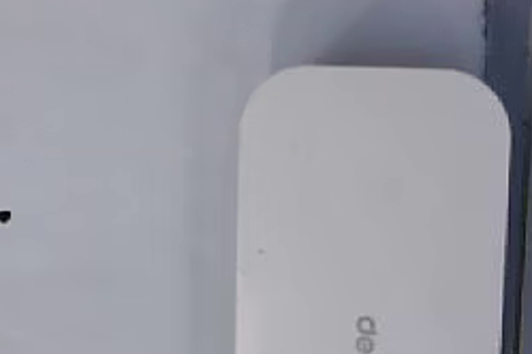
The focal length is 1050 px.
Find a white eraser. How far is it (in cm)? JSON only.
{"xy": [372, 171], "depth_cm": 23.1}
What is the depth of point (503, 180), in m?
0.230
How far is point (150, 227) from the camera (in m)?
0.268
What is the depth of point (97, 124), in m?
0.265
